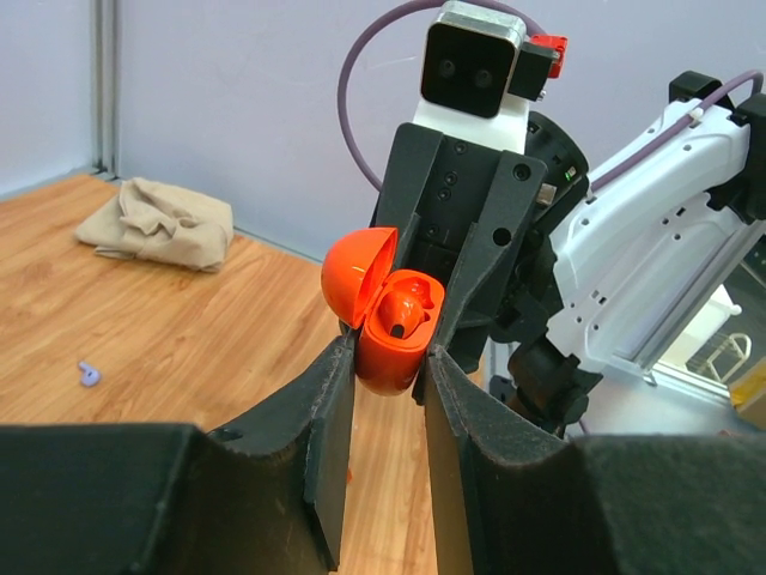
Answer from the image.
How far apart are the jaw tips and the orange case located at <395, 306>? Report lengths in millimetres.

15

